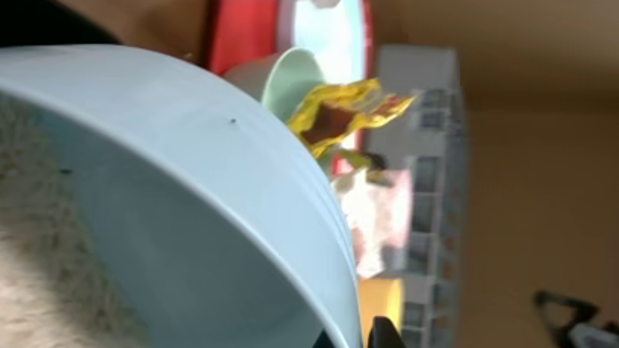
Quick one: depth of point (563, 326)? Maybe 51 cm.
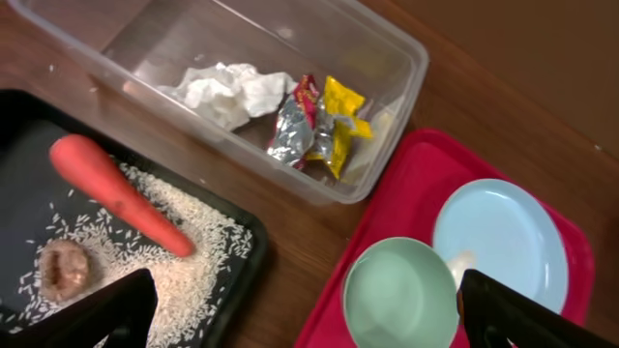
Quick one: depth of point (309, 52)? Maybe 38 cm.
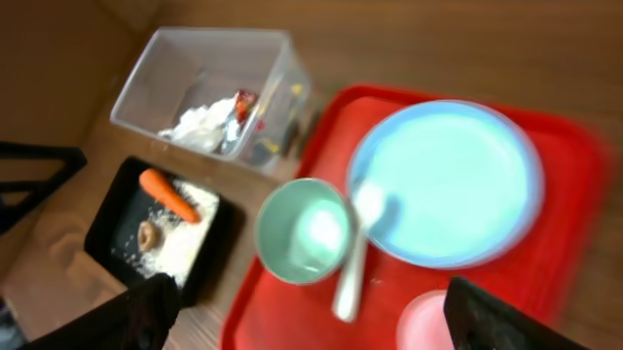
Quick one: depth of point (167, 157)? Maybe 58 cm.
